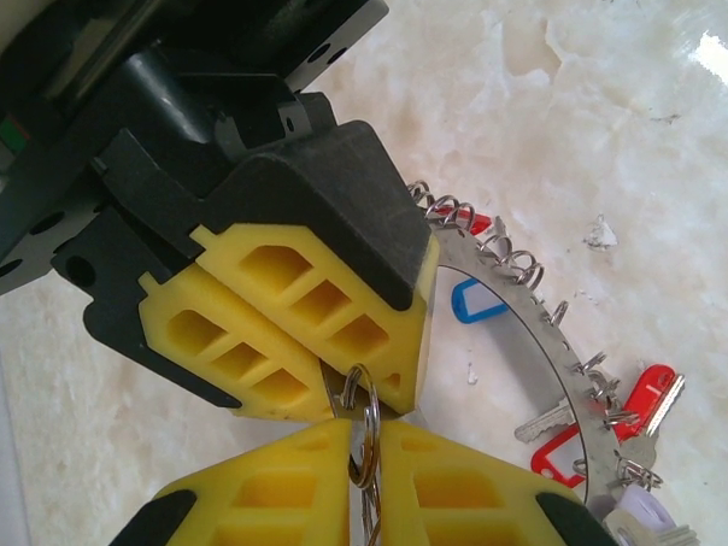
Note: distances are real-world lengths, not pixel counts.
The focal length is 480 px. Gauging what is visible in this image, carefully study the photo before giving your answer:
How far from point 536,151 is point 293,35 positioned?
0.186 meters

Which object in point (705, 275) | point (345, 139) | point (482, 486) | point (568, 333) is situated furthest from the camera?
point (568, 333)

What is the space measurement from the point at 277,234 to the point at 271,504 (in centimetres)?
4.3

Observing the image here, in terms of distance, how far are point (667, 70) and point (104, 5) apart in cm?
24.1

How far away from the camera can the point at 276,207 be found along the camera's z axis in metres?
0.074

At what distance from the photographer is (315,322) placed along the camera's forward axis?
91 millimetres

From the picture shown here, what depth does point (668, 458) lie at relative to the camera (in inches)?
8.08

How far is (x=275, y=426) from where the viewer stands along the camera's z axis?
32.5 cm

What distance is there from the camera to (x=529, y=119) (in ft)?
0.824

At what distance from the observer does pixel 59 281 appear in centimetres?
50.3

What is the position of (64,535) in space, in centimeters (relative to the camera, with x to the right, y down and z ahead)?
(-28.8, 25.3, 45.2)

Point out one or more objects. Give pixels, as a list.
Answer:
- keyring (552,339)

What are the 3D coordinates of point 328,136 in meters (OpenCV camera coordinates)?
(-0.007, -0.027, 0.092)

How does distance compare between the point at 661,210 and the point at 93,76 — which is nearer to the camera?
the point at 93,76

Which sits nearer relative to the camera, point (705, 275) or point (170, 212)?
point (170, 212)

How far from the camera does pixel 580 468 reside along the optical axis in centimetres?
22.2

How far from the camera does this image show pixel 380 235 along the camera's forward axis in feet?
0.277

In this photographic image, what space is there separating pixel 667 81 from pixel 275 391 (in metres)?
0.228
